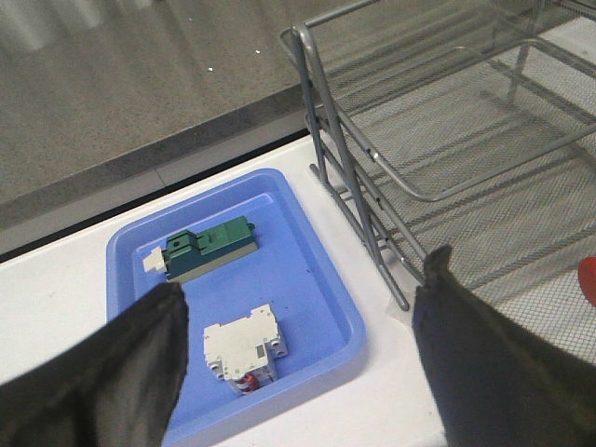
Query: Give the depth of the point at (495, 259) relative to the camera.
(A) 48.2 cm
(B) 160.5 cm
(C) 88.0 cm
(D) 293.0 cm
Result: A
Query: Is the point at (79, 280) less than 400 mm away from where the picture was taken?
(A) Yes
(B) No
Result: B
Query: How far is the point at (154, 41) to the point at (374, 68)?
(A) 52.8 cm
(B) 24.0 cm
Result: A
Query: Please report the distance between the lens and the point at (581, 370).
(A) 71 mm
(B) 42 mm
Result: A
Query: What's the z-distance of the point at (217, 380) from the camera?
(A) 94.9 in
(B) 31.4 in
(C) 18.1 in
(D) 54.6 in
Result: C
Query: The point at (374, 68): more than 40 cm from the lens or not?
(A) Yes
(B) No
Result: A
